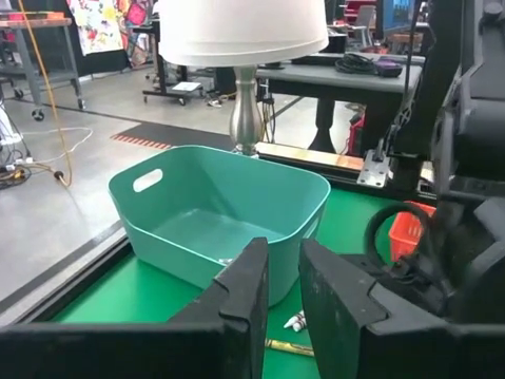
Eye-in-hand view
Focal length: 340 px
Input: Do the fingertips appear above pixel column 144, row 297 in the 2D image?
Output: yes
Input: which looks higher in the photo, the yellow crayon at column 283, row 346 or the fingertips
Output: the fingertips
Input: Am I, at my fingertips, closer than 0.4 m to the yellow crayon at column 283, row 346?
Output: yes
